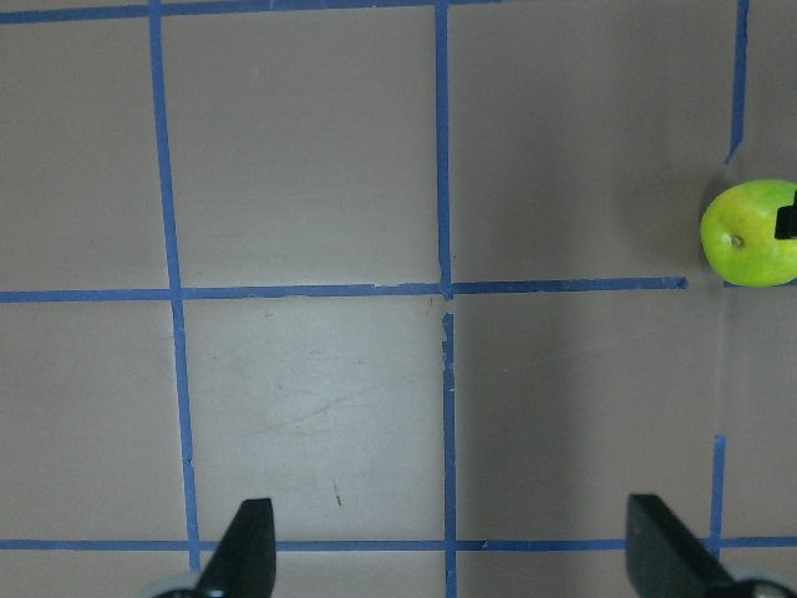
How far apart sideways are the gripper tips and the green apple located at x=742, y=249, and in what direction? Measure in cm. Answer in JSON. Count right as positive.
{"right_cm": 24.3}
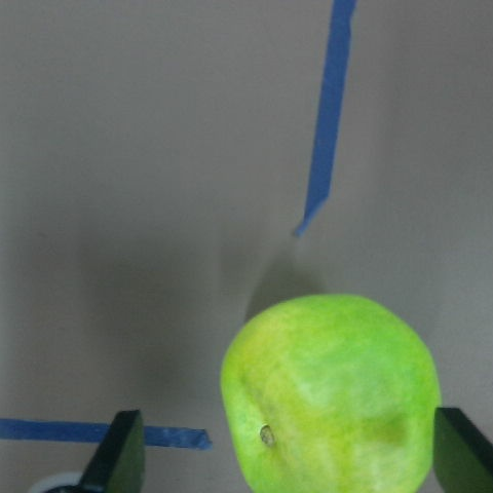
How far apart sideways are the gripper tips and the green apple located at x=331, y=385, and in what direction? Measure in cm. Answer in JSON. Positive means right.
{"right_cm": 1.4}
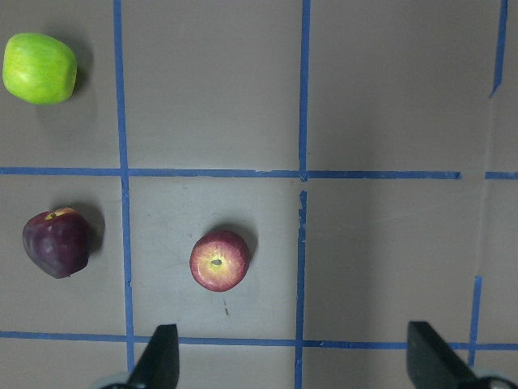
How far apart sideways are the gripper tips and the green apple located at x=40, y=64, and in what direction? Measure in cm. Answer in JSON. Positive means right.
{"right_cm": -26.8}
